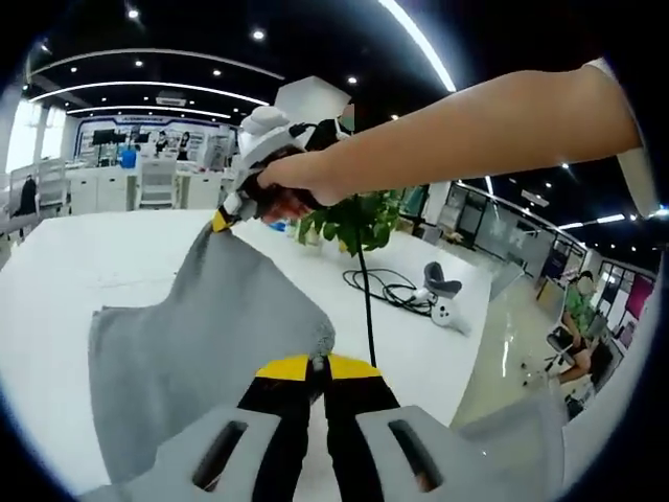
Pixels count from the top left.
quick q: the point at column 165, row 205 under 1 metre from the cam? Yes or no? No.
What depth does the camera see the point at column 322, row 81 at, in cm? 268.9 centimetres.
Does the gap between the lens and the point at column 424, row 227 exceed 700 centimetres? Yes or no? No.
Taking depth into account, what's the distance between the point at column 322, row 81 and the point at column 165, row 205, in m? 2.879 metres.
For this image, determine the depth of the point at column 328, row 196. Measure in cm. 24.6 centimetres.
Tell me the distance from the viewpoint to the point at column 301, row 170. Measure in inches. 8.9 inches.
